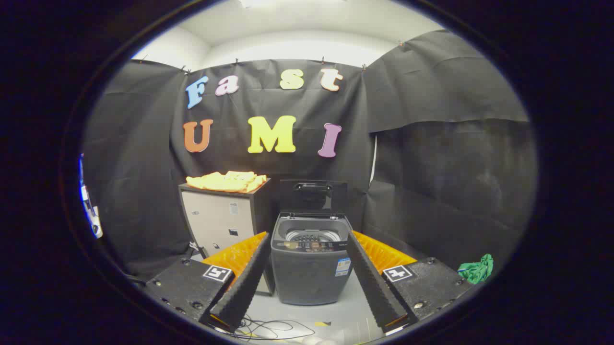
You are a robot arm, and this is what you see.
Prompt: I'm checking: the spot at [348, 156] further than 670 mm from the camera?
Response: Yes.

Prompt: From the camera, how far is the spot at [264, 148]? Answer in a sentence.
Response: The estimated depth of the spot at [264, 148] from the camera is 1096 mm.

Prompt: Less than 390 mm between the lens and the grey cabinet at [221, 220]?
Response: No.

Prompt: What is the distance between the spot at [192, 121] and the grey cabinet at [221, 220], measured point to point? Answer in a sentence.
Response: distance from the spot at [192, 121] to the grey cabinet at [221, 220] is roughly 1054 mm

Prompt: what depth is the drum at [312, 235] at
Answer in a sentence.
Response: Seen from the camera, the drum at [312, 235] lies at a depth of 756 mm.

